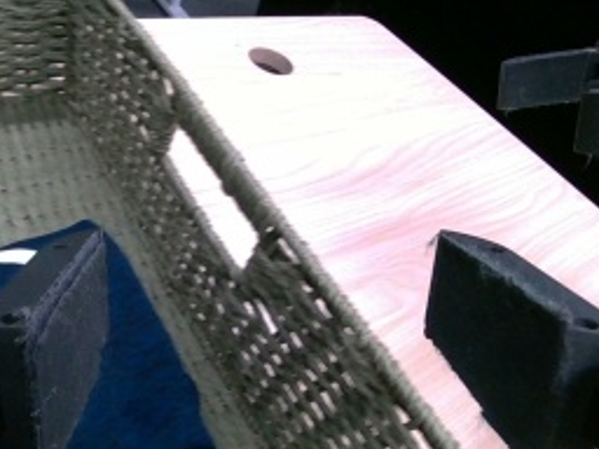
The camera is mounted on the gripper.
Taking depth into account, what's the distance between the spot at pixel <253, 8> and the spot at pixel <551, 61> in centimeters? Format: JSON
Answer: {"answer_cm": 214.5}
Roughly how much farther back than the cloth at pixel <127, 417> is the spot at pixel <448, 410> in centimeters? Format: JSON
Answer: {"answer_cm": 13.4}
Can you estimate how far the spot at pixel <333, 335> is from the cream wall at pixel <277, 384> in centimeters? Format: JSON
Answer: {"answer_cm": null}
What distance separates the spot at pixel <132, 202> from the camera in centimeters? Format: JSON
Answer: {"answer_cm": 31.3}
Can you see whether the spot at pixel <10, 431> or the basket wall at pixel <242, 300> is farther from the camera? Format: JSON
Answer: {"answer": "basket wall at pixel <242, 300>"}
